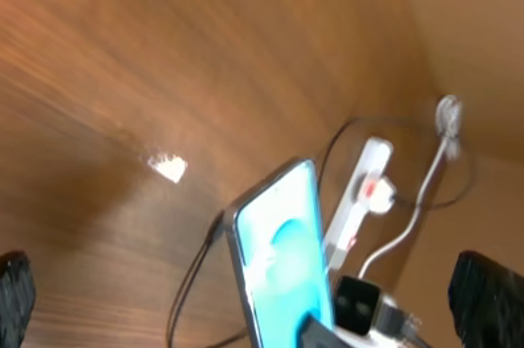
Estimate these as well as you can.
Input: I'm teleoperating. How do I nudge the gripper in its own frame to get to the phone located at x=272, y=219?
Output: 1.5 centimeters to the right, 6.9 centimeters down and 10.4 centimeters forward
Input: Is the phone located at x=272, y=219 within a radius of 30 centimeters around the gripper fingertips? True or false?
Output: true
